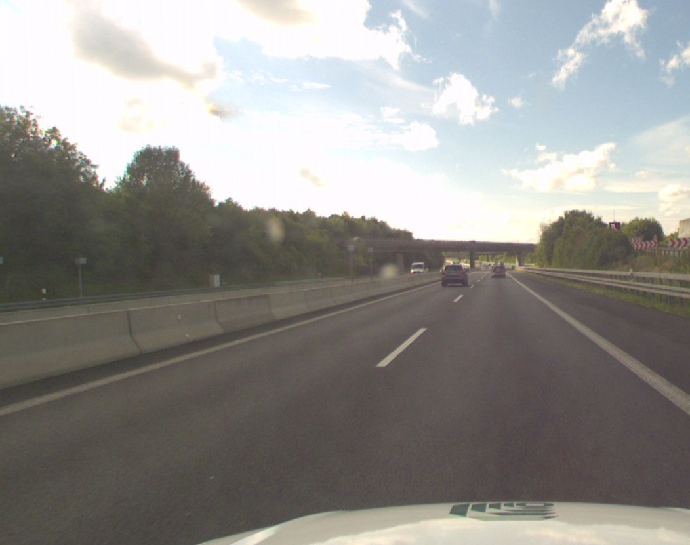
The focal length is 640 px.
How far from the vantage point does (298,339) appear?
1427 centimetres

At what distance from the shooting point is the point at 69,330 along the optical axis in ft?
36.6

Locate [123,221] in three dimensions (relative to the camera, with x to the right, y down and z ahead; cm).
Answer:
(-1597, -394, 5419)

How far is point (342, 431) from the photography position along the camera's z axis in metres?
6.12

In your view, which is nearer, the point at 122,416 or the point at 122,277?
the point at 122,416

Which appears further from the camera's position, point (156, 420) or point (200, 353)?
point (200, 353)

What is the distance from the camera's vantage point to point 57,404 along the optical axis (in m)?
8.23

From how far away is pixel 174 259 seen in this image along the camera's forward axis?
197 feet

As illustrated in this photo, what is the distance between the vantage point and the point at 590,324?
15.0 metres

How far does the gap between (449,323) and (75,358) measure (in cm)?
899

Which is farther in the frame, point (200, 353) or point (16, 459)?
point (200, 353)

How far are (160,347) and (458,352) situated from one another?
19.0 ft

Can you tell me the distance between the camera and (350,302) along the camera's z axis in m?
28.1

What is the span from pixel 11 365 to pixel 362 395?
16.4ft

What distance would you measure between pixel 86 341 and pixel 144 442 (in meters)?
5.74

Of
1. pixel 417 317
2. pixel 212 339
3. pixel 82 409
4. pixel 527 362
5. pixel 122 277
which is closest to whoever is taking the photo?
pixel 82 409

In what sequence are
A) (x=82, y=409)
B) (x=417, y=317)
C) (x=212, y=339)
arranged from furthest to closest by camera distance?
(x=417, y=317)
(x=212, y=339)
(x=82, y=409)

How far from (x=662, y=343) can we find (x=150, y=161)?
50221 mm

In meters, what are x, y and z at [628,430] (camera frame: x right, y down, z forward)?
(2.54, 1.41, 5.30)

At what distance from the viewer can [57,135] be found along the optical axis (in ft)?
132

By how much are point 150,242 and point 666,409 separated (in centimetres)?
5320

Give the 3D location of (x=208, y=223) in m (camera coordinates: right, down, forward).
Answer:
(-11.79, -4.58, 64.59)

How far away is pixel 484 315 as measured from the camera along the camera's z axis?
19.0 meters
